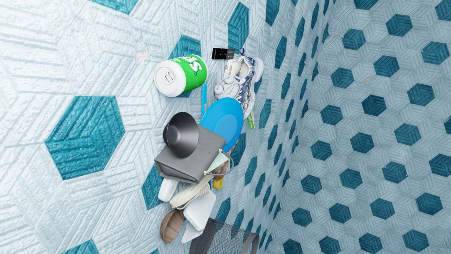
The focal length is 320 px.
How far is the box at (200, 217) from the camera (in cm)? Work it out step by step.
Opposite edges: (209, 191), (189, 241)
Actual size across the view ~ 18.8 cm
Size in pixels = sqrt((209 - 189)**2 + (241 - 191)**2) = 54 px
Distance from the camera = focal length * actual size / size in pixels = 320 * 18.8 / 54 = 111.4 cm
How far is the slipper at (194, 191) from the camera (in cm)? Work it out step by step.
Opposite edges: (171, 206), (213, 175)
Actual size across the view ~ 16.9 cm
Size in pixels = sqrt((213 - 171)**2 + (206 - 175)**2) = 52 px
Distance from the camera = focal length * actual size / size in pixels = 320 * 16.9 / 52 = 104.0 cm
